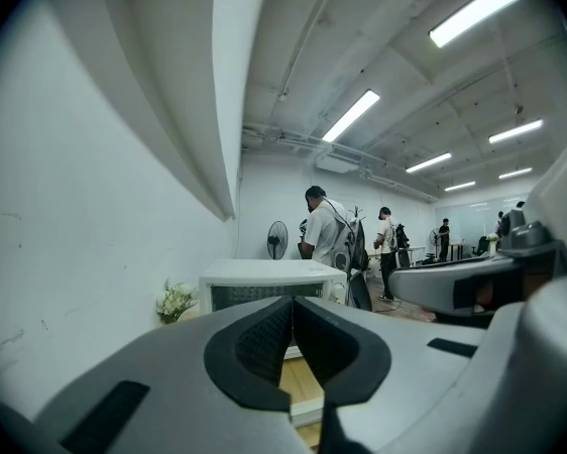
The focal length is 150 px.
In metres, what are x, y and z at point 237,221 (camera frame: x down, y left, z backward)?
(-0.113, 0.945, -3.065)

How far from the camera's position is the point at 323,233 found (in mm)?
1208

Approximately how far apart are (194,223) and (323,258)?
962 millimetres

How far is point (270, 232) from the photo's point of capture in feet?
9.527

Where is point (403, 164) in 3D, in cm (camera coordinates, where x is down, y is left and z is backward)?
(-184.2, -354.6, -361.0)

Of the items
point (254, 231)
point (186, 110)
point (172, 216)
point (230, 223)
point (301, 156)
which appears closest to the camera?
point (186, 110)

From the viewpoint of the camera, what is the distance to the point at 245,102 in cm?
186.4

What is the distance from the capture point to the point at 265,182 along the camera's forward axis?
3.302 metres

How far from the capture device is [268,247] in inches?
114.05

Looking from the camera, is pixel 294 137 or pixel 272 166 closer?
pixel 294 137

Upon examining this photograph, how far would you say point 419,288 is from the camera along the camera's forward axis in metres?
0.084

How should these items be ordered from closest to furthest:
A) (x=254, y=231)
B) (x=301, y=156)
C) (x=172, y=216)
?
1. (x=172, y=216)
2. (x=254, y=231)
3. (x=301, y=156)

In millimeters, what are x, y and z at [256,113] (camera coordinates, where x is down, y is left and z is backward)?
(-1853, 447, -2122)

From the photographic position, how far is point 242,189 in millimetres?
3167

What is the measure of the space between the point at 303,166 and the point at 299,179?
0.359 metres

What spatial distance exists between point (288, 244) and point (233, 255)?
115.0 centimetres

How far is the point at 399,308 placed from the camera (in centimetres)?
183.2

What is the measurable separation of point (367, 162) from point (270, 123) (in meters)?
2.766

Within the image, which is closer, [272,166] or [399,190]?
[272,166]

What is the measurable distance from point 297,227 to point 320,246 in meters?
2.155

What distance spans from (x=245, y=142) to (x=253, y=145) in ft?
0.629

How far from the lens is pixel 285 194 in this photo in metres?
3.386
